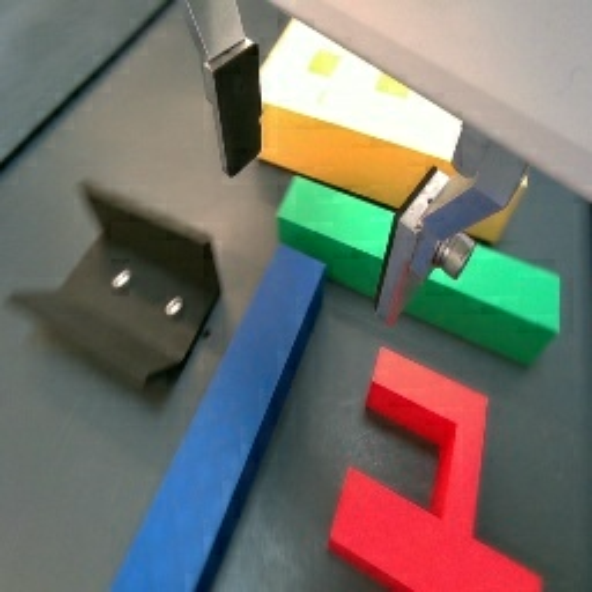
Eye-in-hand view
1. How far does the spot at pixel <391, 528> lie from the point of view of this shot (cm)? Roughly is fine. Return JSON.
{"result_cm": 19}
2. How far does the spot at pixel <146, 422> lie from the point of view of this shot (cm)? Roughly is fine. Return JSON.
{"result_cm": 25}
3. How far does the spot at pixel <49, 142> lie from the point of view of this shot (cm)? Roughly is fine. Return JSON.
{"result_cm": 38}
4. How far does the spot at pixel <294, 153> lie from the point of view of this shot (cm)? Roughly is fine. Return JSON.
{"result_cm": 34}
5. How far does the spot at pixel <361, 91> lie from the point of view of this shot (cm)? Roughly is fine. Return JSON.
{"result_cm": 32}
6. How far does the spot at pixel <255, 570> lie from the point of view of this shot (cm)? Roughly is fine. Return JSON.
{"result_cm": 21}
